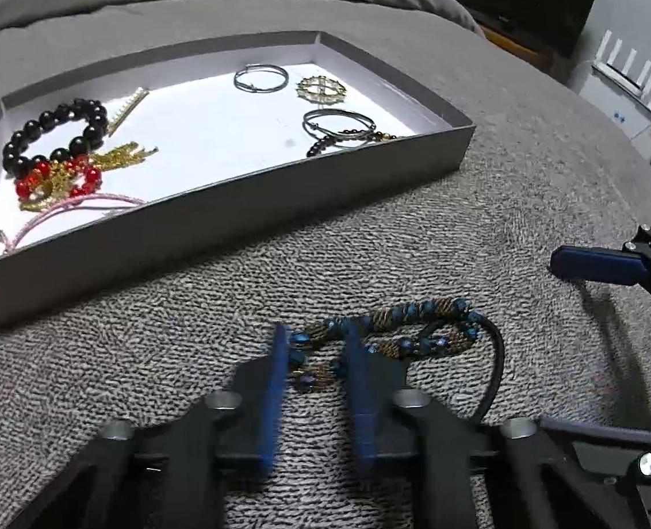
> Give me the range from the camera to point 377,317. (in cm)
13.3 cm or so.
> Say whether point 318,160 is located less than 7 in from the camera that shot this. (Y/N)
Y
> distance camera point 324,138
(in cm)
21.0 cm or so.
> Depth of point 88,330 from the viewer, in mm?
I'd estimate 109 mm.
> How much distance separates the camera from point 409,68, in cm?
Somewhere near 35.5 cm.
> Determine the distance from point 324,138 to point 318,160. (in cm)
Estimated: 7.7 cm.
